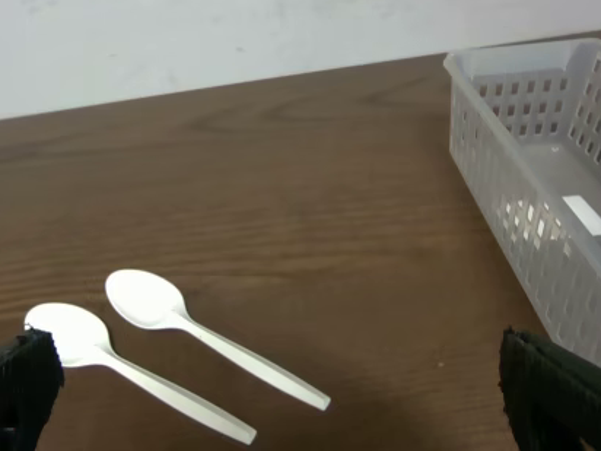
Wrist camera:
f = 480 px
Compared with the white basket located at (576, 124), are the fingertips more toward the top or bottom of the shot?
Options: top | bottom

bottom

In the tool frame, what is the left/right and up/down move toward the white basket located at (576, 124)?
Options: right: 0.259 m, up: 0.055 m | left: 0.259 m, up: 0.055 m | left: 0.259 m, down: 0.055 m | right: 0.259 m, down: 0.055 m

right: 0.259 m, down: 0.055 m

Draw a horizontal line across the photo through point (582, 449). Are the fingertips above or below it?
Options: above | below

above

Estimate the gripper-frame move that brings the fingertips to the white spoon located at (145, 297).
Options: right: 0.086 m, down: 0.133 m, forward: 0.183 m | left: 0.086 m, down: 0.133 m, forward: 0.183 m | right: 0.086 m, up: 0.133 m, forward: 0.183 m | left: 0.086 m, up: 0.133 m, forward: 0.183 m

left: 0.086 m, down: 0.133 m, forward: 0.183 m

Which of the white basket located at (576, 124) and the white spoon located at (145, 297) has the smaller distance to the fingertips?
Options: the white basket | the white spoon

the white spoon

